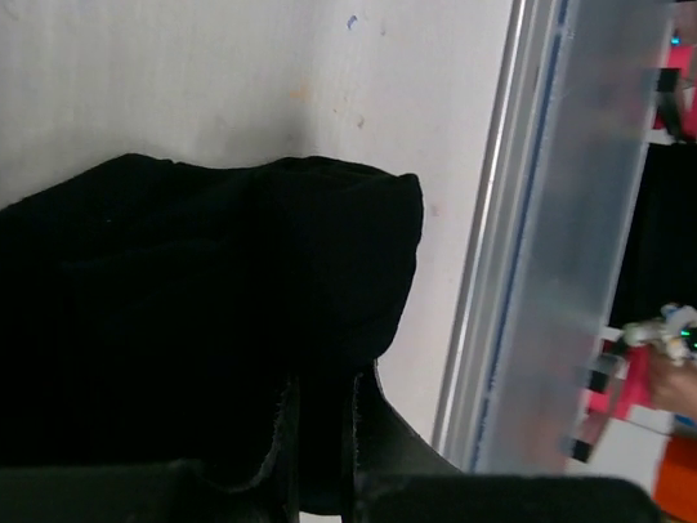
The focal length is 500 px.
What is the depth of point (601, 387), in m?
0.70
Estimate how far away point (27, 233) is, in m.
0.09
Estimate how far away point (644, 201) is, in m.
0.87
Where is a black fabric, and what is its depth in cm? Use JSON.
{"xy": [693, 254], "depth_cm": 84.0}
